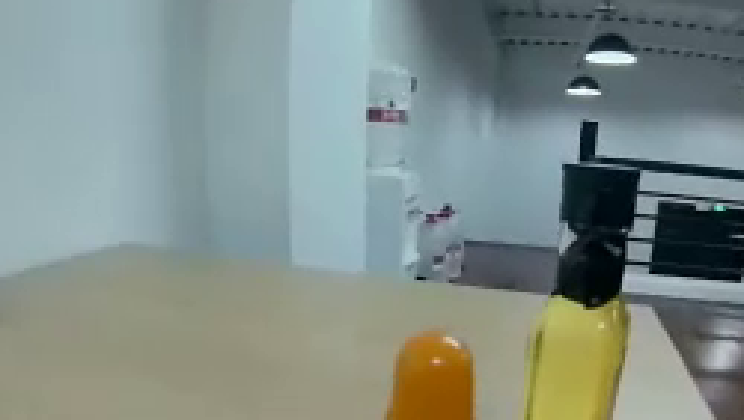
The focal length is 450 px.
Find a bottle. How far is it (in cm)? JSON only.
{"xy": [578, 338], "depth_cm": 18.8}
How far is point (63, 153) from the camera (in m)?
0.708
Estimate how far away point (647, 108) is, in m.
4.170
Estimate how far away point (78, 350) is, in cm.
39.9
